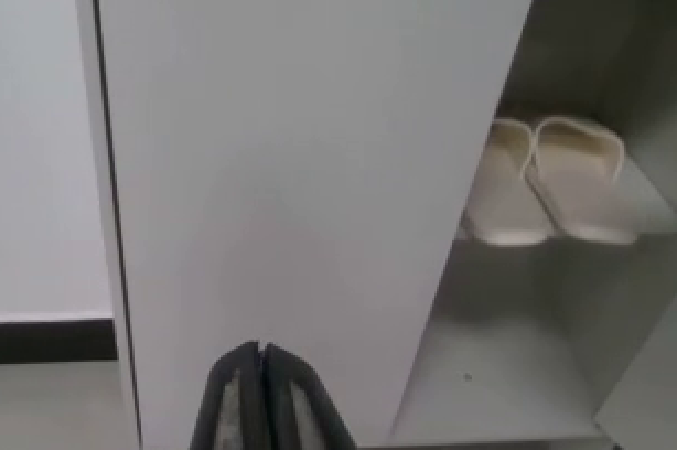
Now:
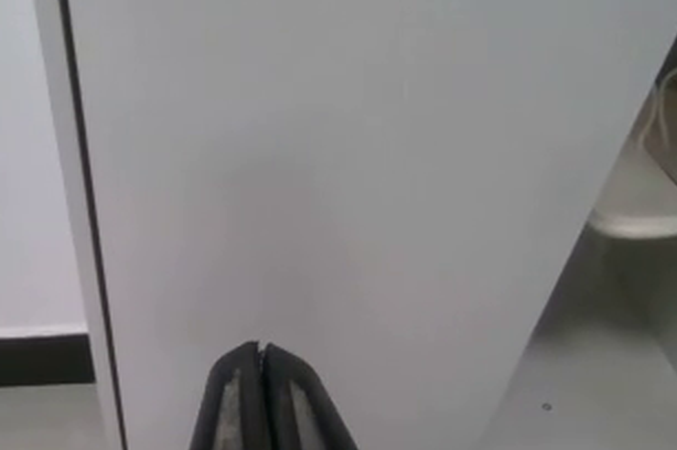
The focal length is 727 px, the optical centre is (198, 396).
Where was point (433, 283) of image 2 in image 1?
[357, 276]
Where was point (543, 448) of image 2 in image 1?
[462, 407]
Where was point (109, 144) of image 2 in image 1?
[139, 185]
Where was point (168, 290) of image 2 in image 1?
[175, 279]
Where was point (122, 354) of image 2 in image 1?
[141, 325]
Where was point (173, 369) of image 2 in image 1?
[177, 336]
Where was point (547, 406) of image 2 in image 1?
[468, 376]
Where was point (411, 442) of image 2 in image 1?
[351, 394]
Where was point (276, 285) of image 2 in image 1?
[249, 277]
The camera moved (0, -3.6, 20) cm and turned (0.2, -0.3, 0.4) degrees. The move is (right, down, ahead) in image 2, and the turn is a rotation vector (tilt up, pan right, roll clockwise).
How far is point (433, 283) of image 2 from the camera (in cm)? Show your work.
In image 1: (357, 276)
Lens distortion: small
With the camera's turn undone = (357, 276) rotated by (-0.2, 0.3, -0.4) degrees = (360, 277)
Disparity in x = 360 − 433 = -73 px
Pixels from centre = 360 − 198 = 162 px
Depth = (focal length × move right − pixels from centre × move ahead) ÷ disparity = (727 × 0 − 162 × 20) ÷ (-73) = (0 − 3240) ÷ (-73) = -3240 ÷ (-73) = 44.4 cm
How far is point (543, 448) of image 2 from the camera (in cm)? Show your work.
In image 1: (462, 407)
Lens distortion: small
With the camera's turn undone = (462, 407) rotated by (-0.2, 0.3, -0.4) degrees = (466, 408)
Disparity in x = 466 − 543 = -77 px
Pixels from centre = 466 − 198 = 268 px
Depth = (focal length × move right − pixels from centre × move ahead) ÷ disparity = (727 × 0 − 268 × 20) ÷ (-77) = (0 − 5360) ÷ (-77) = -5360 ÷ (-77) = 69.6 cm
